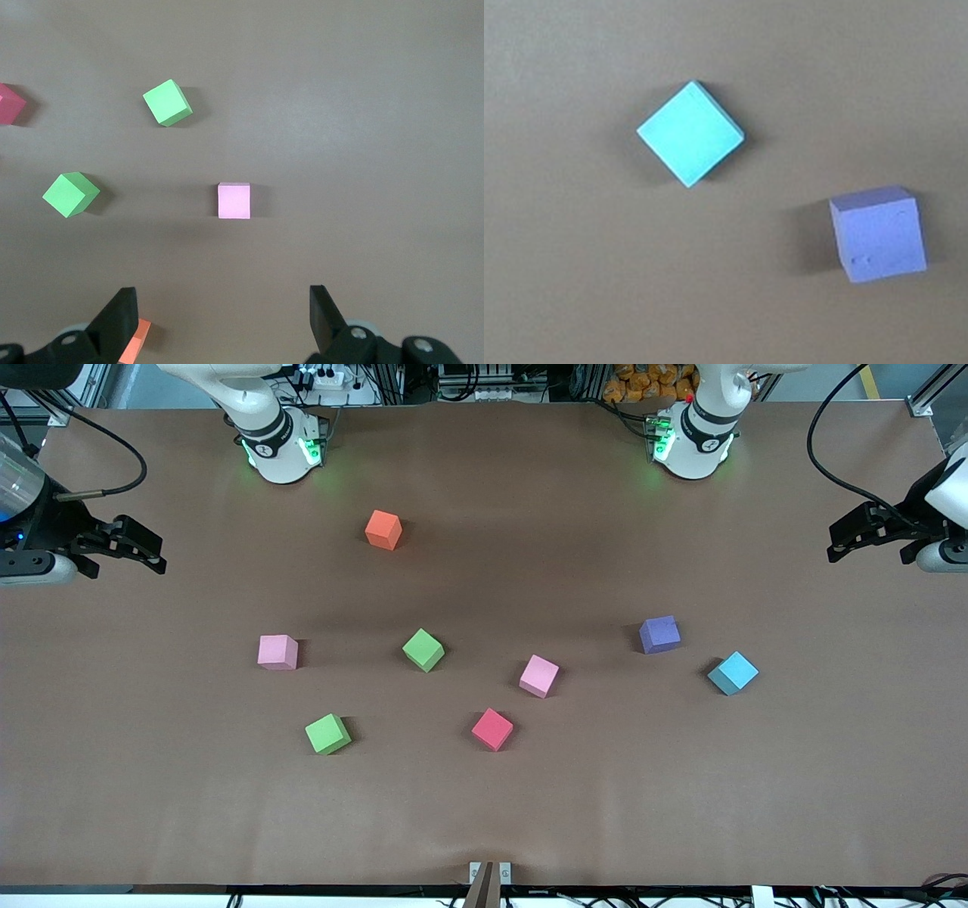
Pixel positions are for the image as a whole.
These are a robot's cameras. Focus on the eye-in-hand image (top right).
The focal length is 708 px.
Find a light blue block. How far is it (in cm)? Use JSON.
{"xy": [690, 133], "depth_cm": 54.9}
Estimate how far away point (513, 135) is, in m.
0.61
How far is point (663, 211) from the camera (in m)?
0.62
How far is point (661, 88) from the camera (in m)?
0.60
